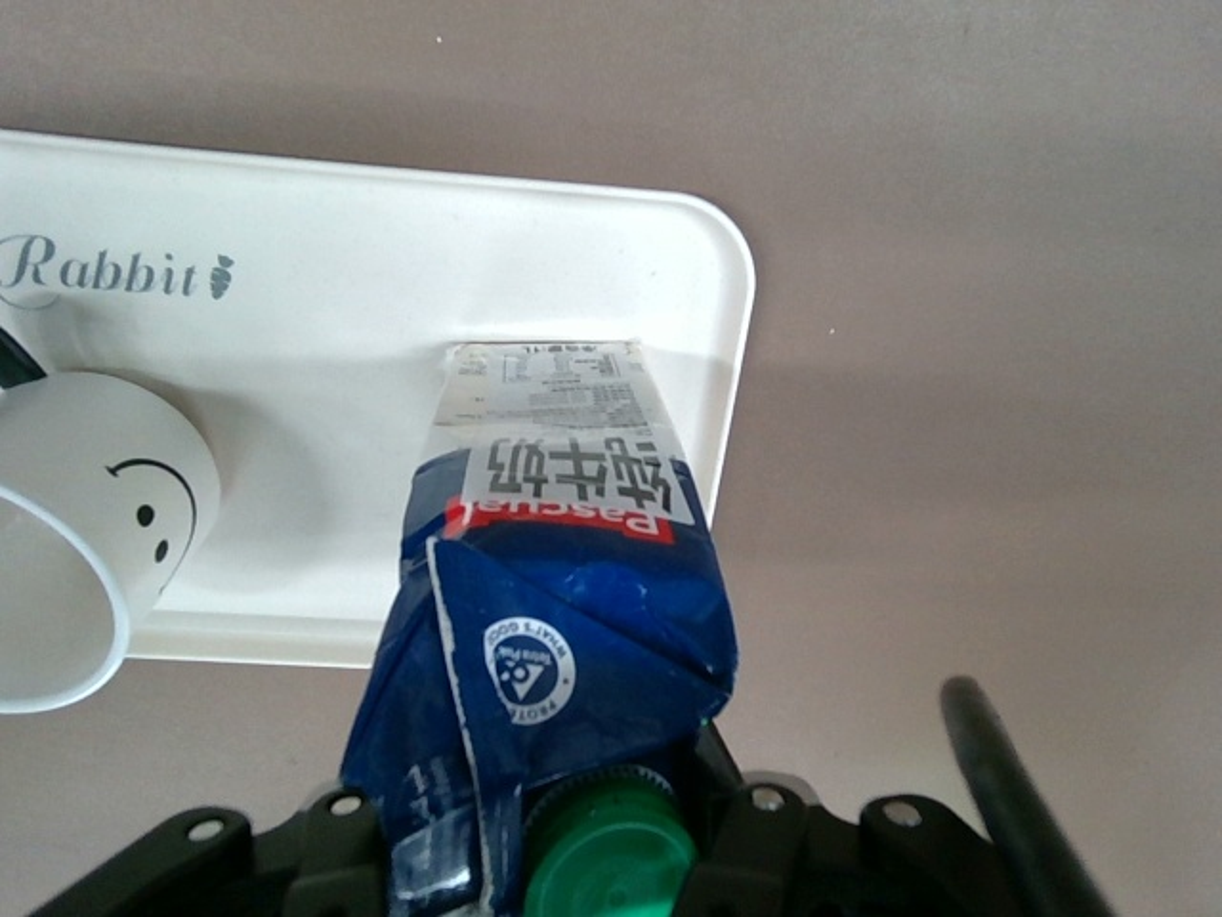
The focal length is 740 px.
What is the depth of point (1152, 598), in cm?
36.6
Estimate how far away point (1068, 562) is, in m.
0.352
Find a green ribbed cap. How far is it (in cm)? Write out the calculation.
Pixel: (610, 856)
Endpoints: (527, 841), (694, 841)
Apparent size = 694 − 527 = 167 px
Physical size ≈ 2.5 cm
Distance = focal length × physical size / apparent size = 740 × 2.5 / 167 = 11.1 cm
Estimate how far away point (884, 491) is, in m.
0.329
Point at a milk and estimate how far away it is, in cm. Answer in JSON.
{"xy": [554, 631], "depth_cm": 11.7}
